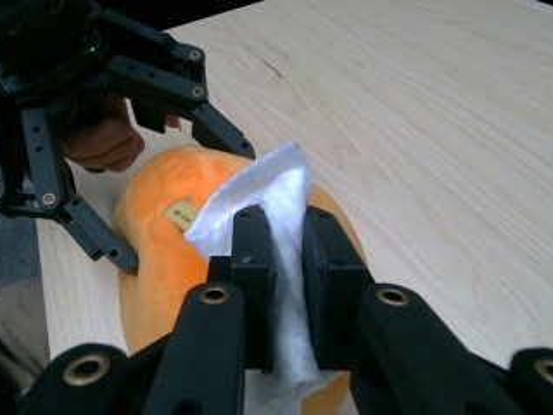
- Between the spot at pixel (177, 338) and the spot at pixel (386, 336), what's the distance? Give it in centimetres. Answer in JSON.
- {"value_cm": 3.2}
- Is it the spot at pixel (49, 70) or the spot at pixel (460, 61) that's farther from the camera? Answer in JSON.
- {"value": "spot at pixel (460, 61)"}
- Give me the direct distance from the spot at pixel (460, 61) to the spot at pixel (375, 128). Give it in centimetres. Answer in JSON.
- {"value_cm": 14.5}
